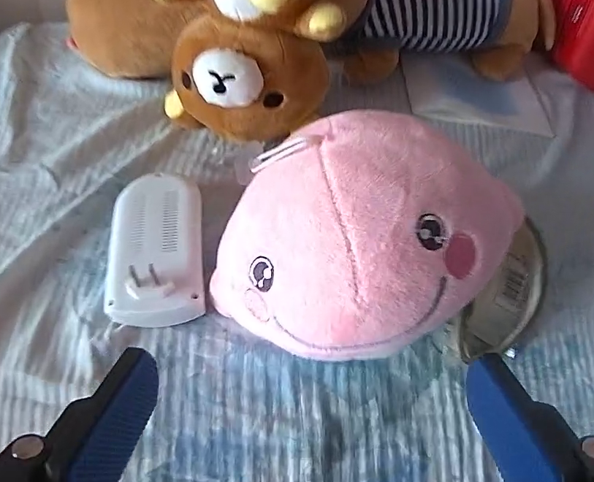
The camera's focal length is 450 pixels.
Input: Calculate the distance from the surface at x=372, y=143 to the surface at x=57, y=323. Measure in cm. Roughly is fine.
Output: approx. 24 cm
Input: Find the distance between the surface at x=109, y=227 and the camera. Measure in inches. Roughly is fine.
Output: approx. 13 in
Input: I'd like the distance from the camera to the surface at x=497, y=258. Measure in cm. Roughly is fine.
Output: approx. 21 cm
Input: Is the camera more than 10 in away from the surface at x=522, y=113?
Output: yes
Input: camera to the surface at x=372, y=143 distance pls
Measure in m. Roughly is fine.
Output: approx. 0.20 m
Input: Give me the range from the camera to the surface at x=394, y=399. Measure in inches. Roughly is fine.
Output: approx. 11 in
